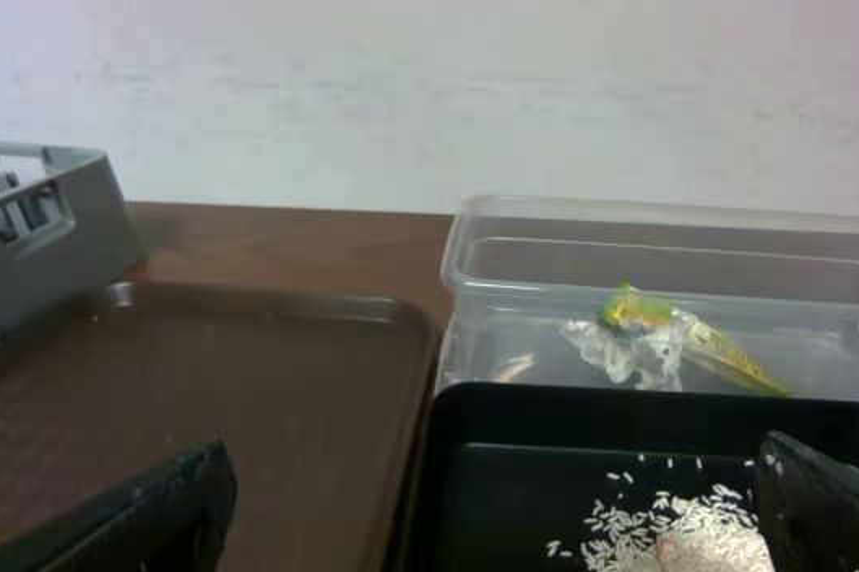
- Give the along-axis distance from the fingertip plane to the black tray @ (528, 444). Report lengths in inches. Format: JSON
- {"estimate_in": 7.0}
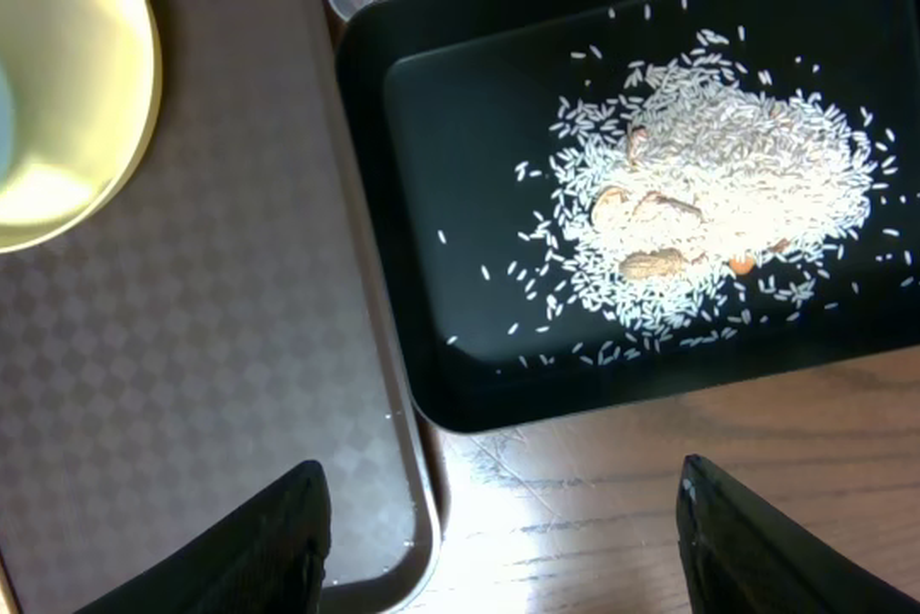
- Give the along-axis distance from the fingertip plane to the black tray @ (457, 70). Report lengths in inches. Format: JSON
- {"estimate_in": 8.5}
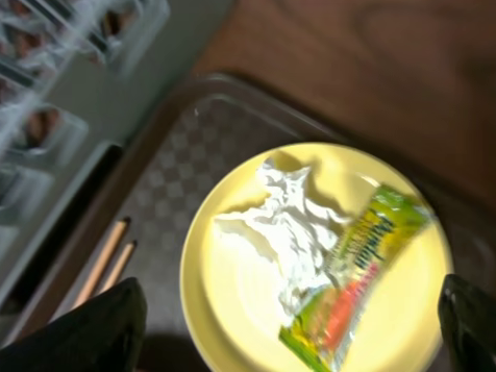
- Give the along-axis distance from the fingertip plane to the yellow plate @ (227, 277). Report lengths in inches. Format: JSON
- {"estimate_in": 4.9}
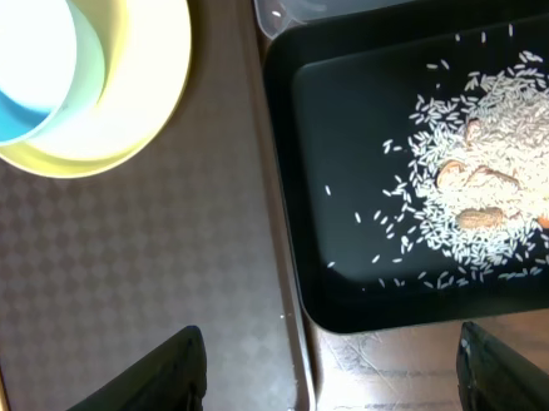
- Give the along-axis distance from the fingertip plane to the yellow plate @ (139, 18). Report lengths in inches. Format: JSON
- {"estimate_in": 9.6}
